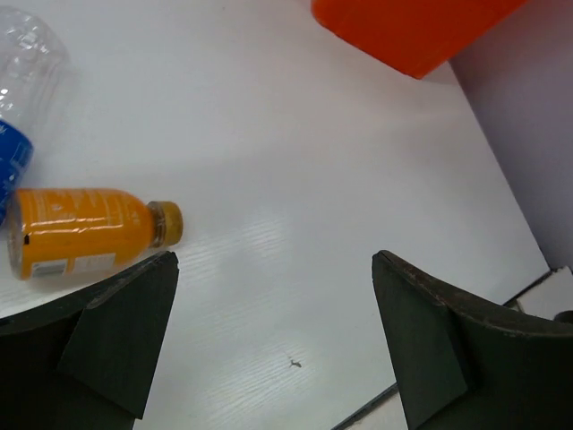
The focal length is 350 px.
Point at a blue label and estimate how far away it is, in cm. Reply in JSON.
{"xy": [16, 150], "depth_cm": 24.7}
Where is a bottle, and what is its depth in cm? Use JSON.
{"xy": [82, 230], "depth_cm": 23.4}
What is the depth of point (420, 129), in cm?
56.5
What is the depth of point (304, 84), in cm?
47.4
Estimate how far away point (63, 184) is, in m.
0.298
